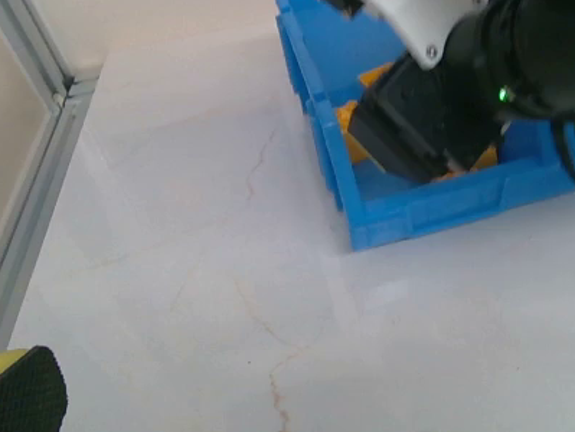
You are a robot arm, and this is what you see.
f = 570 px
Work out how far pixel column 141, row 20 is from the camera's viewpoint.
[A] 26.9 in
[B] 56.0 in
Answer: A
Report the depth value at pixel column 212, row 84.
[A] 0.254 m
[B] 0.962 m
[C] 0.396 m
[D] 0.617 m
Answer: D
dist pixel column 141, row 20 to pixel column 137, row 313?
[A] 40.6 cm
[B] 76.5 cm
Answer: A
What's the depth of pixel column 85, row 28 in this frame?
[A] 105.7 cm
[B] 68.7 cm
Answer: B
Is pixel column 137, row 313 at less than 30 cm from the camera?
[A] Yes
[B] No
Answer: B
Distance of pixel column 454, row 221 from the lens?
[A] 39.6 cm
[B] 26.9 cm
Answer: A
